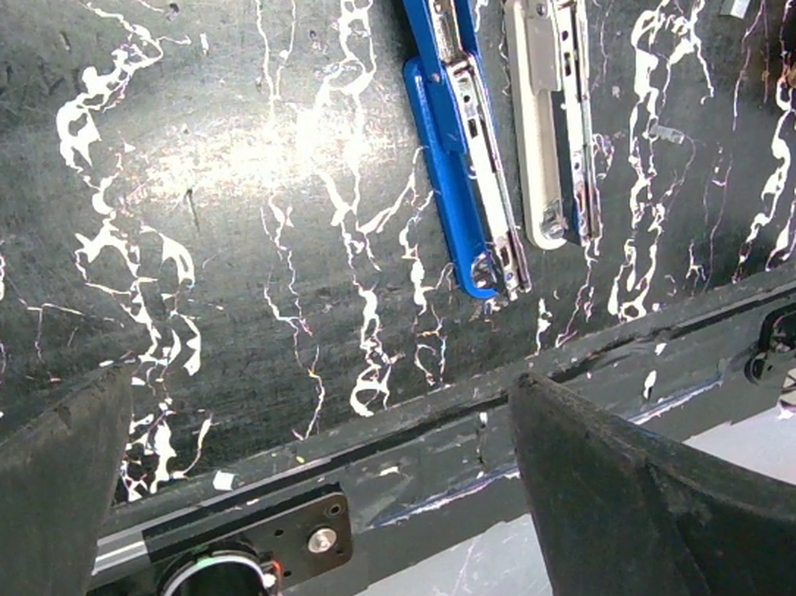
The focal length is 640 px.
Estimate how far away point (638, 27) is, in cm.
36.6
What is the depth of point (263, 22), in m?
0.283
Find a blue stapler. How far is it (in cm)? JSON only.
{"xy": [450, 100], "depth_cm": 30.8}
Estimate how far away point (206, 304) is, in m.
0.329
